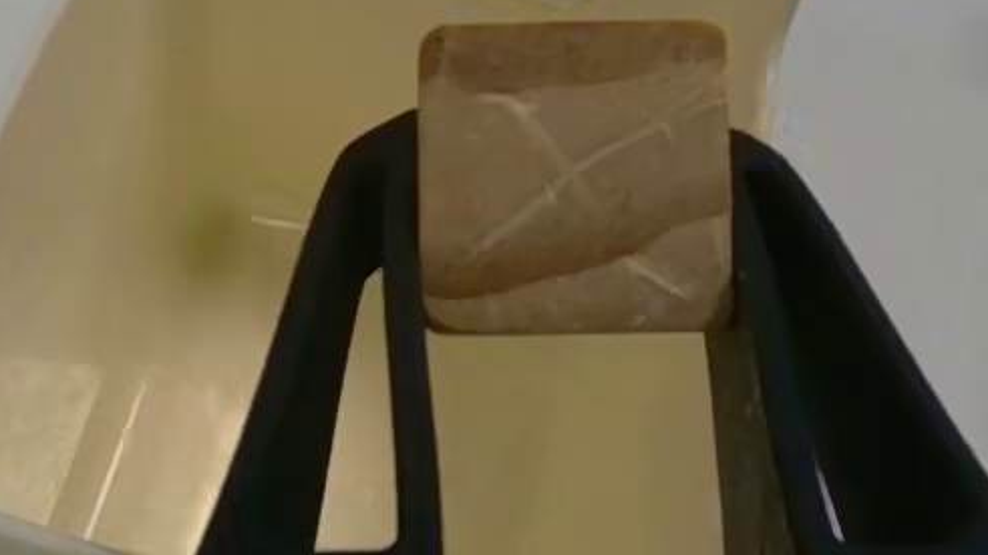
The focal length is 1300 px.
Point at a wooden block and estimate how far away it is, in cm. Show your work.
Pixel: (576, 175)
Edge pixels: (420, 181), (732, 175)
Apparent size = √((732 - 420)² + (181 - 175)²) = 312 px
Actual size ≈ 2.6 cm
Depth = focal length × actual size / apparent size = 1300 × 2.6 / 312 = 10.8 cm
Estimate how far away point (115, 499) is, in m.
0.257
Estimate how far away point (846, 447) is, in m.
0.095
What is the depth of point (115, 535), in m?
0.254
